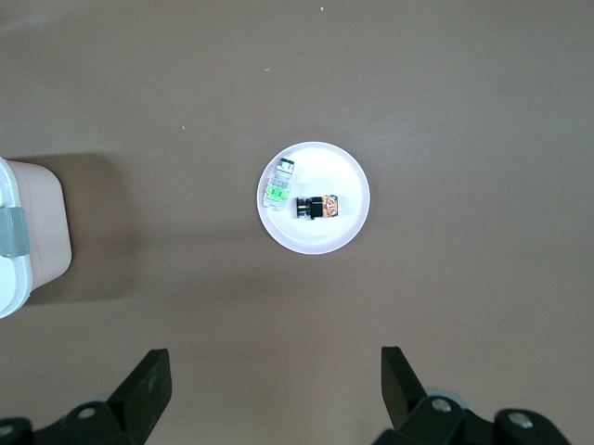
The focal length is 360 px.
Measured from the camera, the surface at [207, 325] is 25.1 inches away.
The camera sees the surface at [114, 234] at a depth of 24.5 inches.
The estimated depth of the surface at [4, 250] from the camera is 18.2 inches.
The direct distance between the surface at [567, 266] and the surface at [392, 240] works out to 12.1 inches.
From where the picture was taken, the surface at [392, 240] is about 24.1 inches away.
The distance from the camera to the surface at [567, 266] is 24.1 inches.
The range from the camera to the surface at [186, 189] is 24.0 inches.
The segment joining the surface at [65, 180] and the surface at [114, 234] has a length of 4.8 inches.
